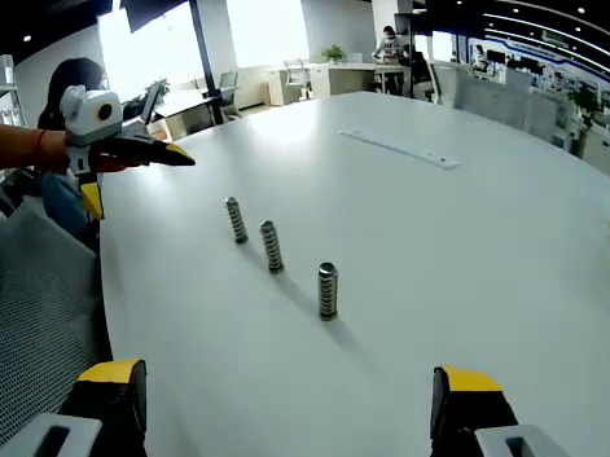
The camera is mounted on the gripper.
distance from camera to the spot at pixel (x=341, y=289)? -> 0.260 meters.
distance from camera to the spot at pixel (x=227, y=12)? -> 3.459 meters.
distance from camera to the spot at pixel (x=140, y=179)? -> 0.562 meters.
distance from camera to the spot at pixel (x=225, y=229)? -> 0.356 meters.
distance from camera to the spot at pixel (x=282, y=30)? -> 4.118 meters.
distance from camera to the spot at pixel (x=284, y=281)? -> 0.273 meters.
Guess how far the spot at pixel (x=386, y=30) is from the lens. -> 3.389 meters.
